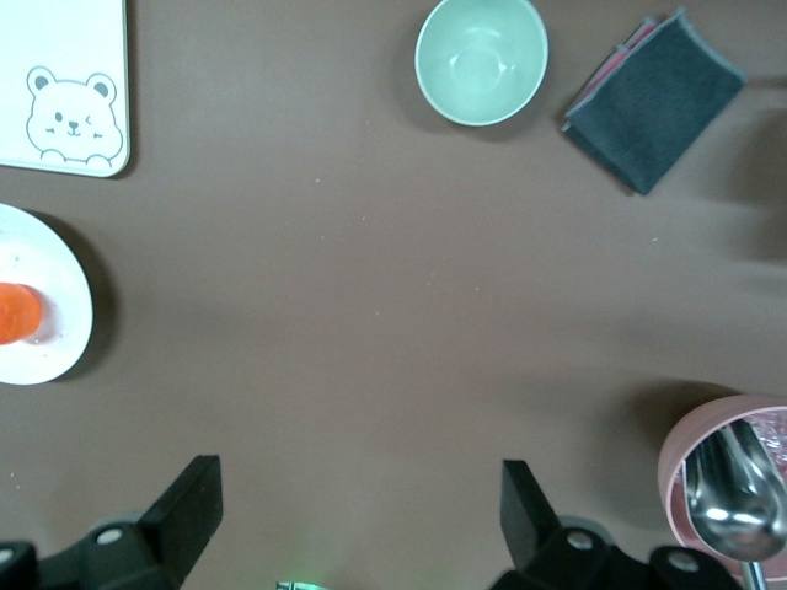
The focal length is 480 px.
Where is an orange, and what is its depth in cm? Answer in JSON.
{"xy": [20, 306], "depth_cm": 56.3}
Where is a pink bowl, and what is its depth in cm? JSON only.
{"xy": [758, 408], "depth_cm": 44.9}
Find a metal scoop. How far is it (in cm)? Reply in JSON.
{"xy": [735, 494], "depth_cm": 49.7}
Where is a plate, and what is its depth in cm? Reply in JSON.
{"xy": [37, 258], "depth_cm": 58.0}
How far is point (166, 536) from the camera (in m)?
0.114
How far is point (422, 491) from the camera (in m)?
0.610
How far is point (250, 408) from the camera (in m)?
0.606
